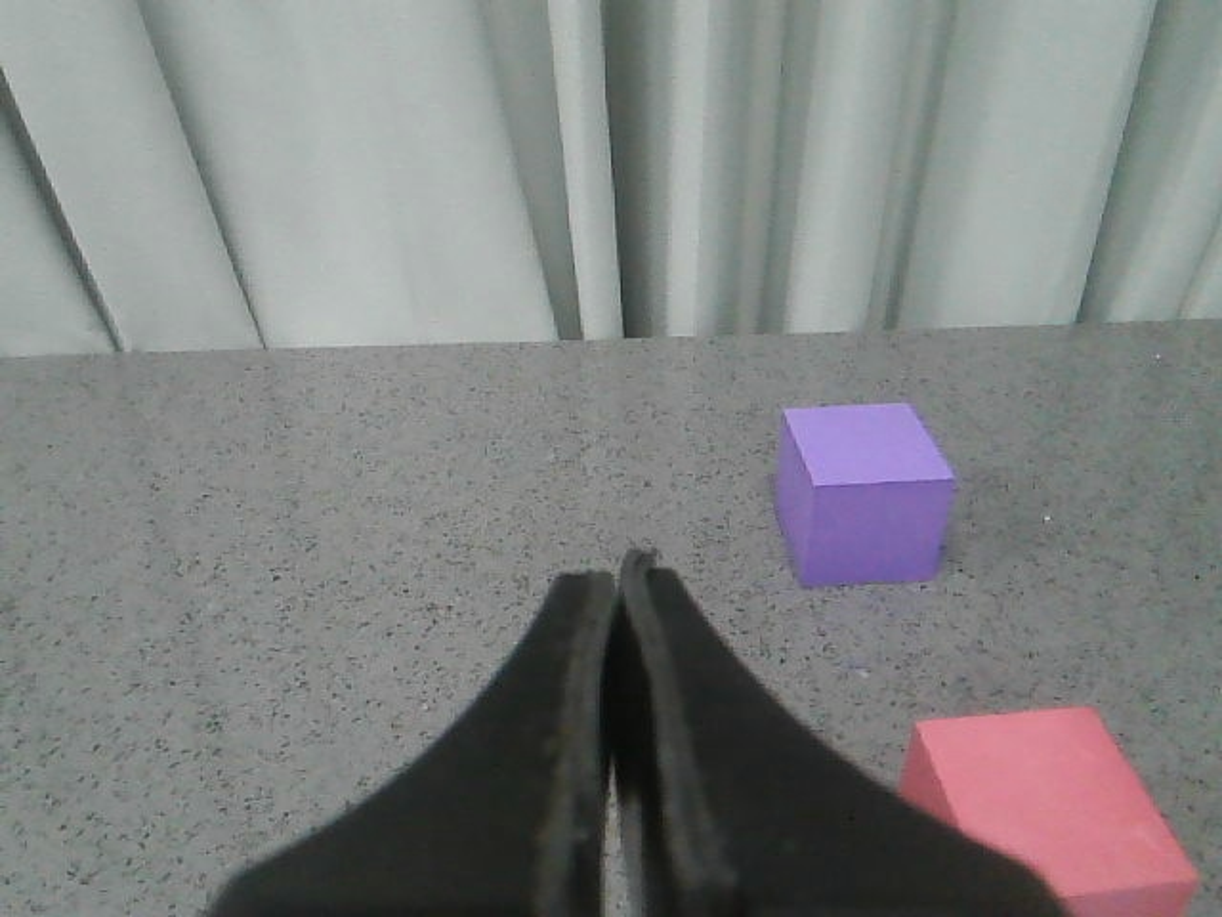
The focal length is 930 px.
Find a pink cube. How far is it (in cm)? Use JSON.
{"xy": [1037, 784], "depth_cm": 27.7}
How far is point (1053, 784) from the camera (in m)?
0.277
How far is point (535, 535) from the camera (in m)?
0.463
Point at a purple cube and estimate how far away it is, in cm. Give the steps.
Location: (863, 472)
Opposite edges: (860, 406), (869, 582)
Size in pixels = sqrt((869 - 860)^2 + (582 - 406)^2) = 176 px
Real size: about 8.1 cm
Distance from the camera = focal length * real size / size in pixels = 930 * 8.1 / 176 = 42.8 cm
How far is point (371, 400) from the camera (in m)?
0.572
